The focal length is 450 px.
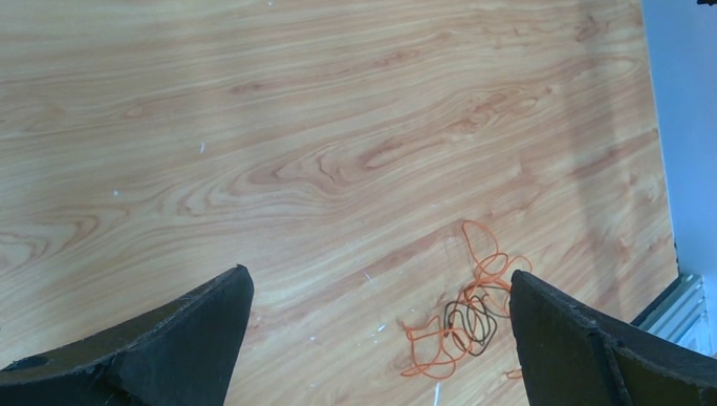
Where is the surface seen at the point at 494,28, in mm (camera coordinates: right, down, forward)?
(148, -190, 495)

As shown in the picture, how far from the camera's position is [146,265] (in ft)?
1.03

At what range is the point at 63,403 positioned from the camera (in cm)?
6.2

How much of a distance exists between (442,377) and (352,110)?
0.28 m

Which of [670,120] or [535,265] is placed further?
[670,120]

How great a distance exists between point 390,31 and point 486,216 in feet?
0.70

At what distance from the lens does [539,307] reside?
11.7cm

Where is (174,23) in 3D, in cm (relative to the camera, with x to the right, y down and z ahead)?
(-12.7, -12.4, 32.5)

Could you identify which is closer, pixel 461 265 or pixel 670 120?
pixel 461 265

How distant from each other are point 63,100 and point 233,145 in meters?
0.11

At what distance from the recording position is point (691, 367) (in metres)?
0.07

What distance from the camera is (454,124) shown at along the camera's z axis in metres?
0.46

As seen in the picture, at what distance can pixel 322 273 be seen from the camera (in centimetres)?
38.3

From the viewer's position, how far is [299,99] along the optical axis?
14.72 inches

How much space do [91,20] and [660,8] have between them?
2.549 feet

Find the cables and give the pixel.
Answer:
(465, 321)

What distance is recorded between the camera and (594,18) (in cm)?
60.1

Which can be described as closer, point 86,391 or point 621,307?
point 86,391
